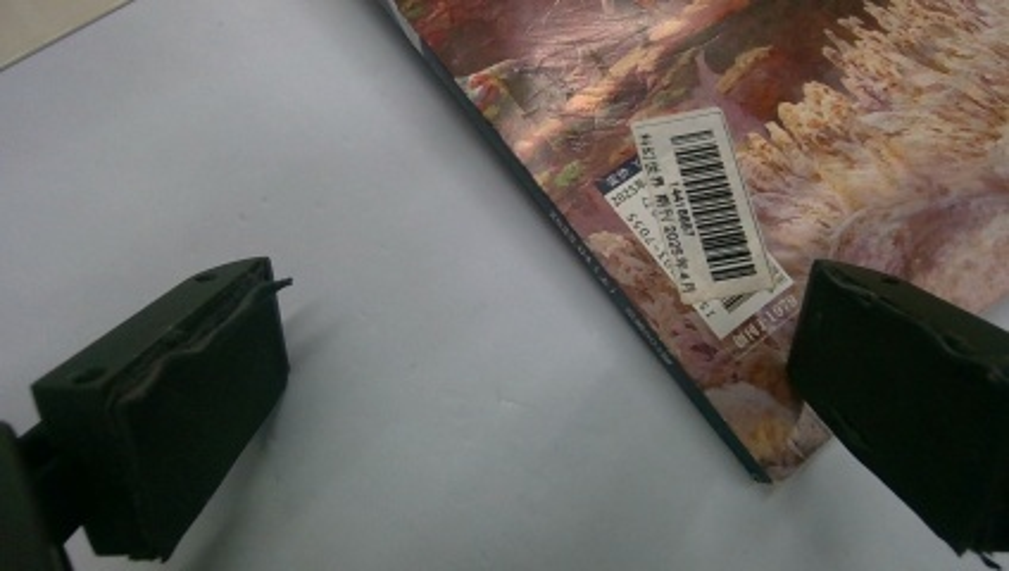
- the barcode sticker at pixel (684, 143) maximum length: 4 cm
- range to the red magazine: 11 cm
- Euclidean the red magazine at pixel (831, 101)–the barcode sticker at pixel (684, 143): 4 cm
